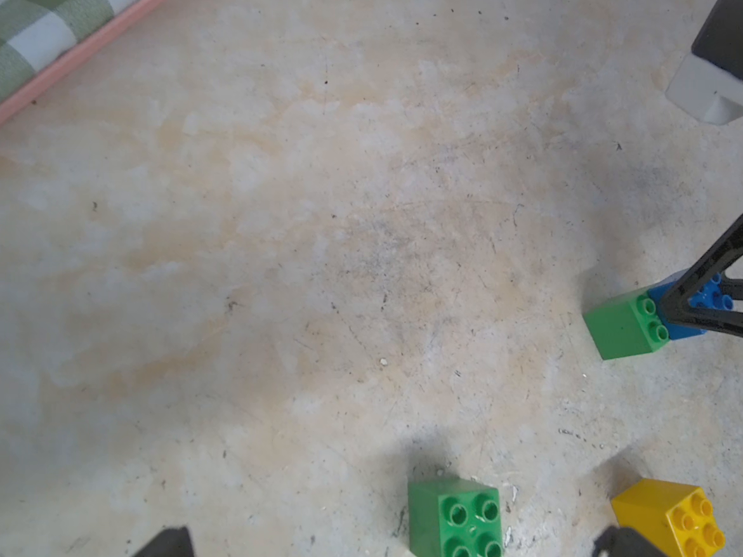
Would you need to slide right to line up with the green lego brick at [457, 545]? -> yep
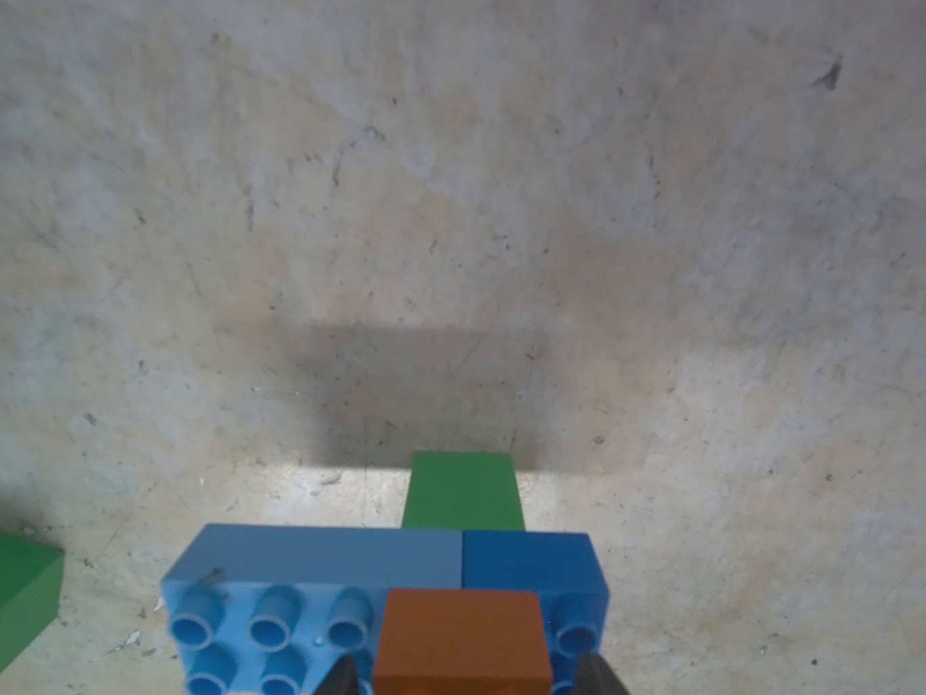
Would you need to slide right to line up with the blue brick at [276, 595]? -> nope
